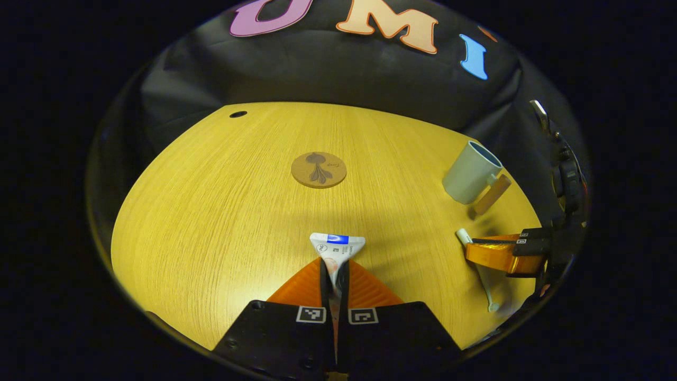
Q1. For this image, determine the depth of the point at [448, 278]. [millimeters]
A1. approx. 136 millimeters

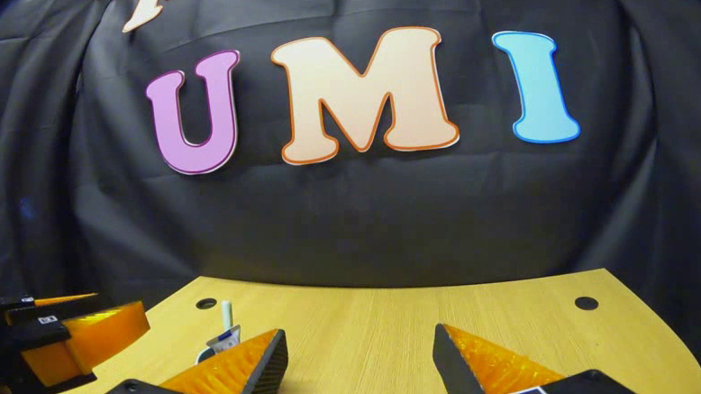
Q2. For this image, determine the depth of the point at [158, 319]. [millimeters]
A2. approx. 490 millimeters

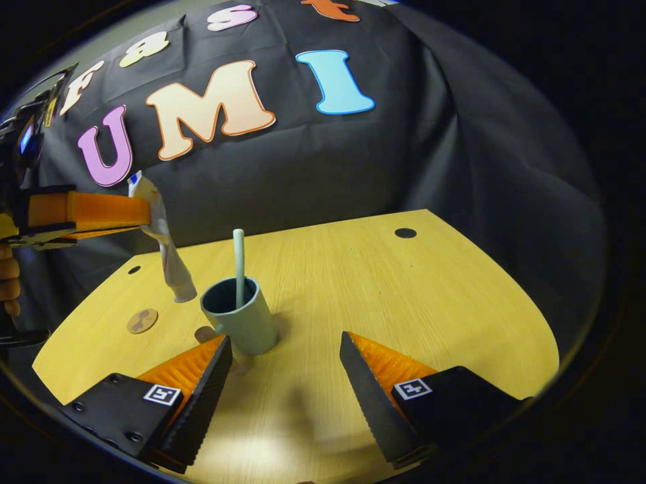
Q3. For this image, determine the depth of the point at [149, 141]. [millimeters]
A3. approx. 424 millimeters

